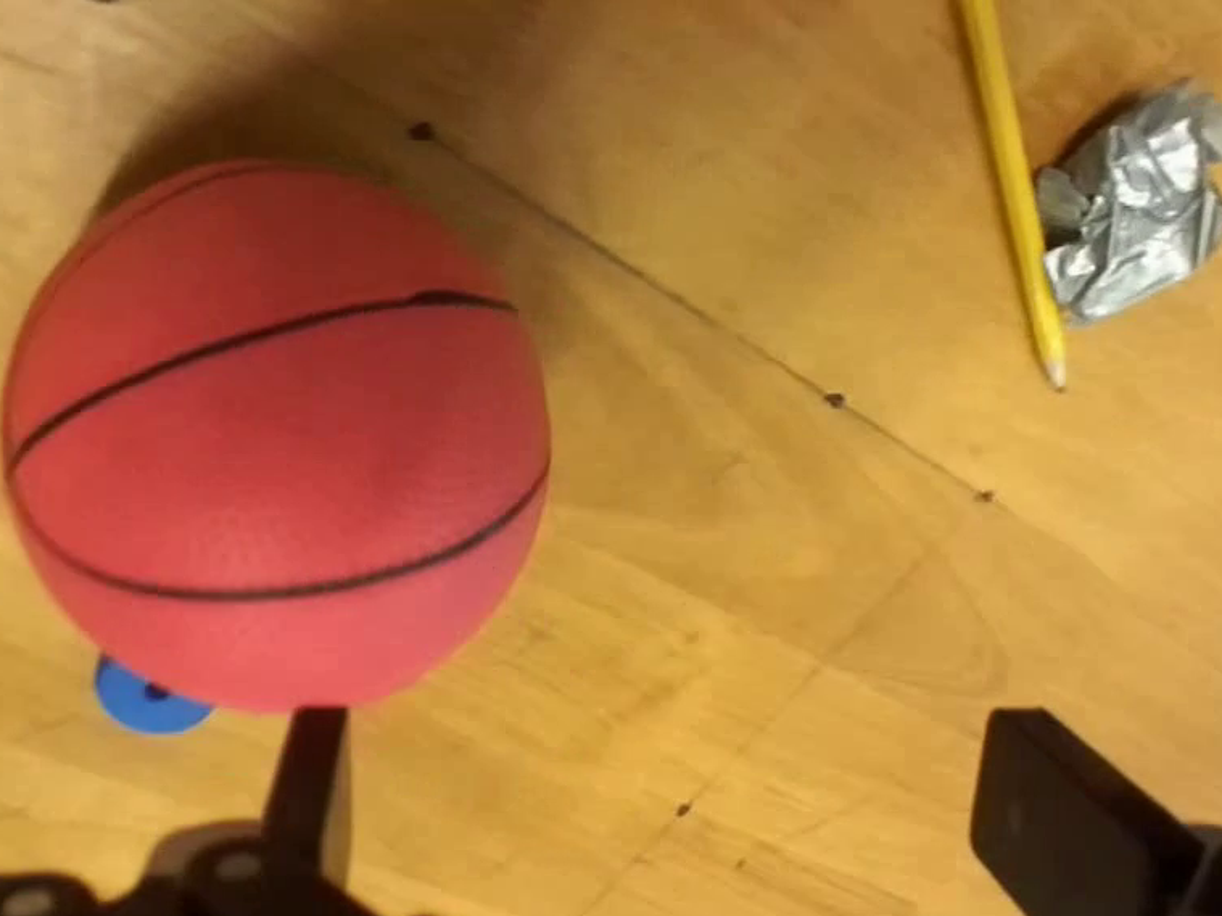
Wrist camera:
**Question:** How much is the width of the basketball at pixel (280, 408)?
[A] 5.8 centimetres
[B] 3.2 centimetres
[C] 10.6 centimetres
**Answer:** C

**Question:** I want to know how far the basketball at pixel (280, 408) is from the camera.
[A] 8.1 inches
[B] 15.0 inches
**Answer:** A

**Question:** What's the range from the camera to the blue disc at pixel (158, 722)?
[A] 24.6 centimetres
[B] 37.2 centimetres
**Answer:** B

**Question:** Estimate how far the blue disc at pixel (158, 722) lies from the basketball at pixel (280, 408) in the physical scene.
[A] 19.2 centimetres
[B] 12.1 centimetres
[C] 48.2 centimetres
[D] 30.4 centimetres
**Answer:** A

